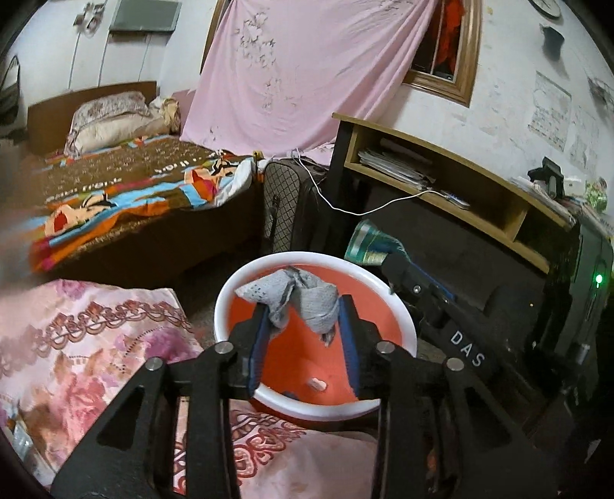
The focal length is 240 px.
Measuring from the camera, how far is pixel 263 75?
107.5cm

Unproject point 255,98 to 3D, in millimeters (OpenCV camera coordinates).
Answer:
(-276, -841, 1157)

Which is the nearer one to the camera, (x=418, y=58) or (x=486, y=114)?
(x=486, y=114)

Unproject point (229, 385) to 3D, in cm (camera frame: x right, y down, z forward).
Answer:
(-2.4, 4.6, 6.6)

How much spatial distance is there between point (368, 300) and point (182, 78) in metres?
2.25

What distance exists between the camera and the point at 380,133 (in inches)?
26.81

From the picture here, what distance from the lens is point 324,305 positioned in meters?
0.11

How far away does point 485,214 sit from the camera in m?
0.56

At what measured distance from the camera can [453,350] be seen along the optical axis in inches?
3.04

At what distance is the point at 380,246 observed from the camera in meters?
0.17

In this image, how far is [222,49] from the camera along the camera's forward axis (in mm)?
1138

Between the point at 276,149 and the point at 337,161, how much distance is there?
0.61 m

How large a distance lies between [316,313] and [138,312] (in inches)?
8.06

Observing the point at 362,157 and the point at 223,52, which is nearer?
the point at 362,157

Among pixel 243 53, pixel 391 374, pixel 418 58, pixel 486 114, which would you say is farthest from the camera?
pixel 243 53

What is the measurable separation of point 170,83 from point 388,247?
251.9cm

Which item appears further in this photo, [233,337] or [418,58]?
[418,58]

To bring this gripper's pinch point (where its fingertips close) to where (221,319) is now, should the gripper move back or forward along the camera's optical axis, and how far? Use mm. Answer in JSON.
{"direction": "forward", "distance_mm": 131}

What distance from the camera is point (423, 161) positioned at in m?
0.64

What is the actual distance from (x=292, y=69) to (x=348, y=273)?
111.6 centimetres

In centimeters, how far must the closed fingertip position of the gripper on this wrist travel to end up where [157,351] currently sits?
14.9

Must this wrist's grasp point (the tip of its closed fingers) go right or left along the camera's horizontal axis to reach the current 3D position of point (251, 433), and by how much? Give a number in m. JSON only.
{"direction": "left", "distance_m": 0.038}

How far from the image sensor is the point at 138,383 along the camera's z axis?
5.4cm

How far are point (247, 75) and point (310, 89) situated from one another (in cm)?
48.8

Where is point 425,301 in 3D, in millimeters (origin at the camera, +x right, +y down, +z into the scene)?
(69, 32, 118)

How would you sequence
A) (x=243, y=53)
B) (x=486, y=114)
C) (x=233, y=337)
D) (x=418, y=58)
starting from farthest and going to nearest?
1. (x=243, y=53)
2. (x=418, y=58)
3. (x=486, y=114)
4. (x=233, y=337)

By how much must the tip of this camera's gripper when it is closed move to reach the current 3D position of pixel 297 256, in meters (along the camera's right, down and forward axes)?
(-0.009, -0.015, 0.273)
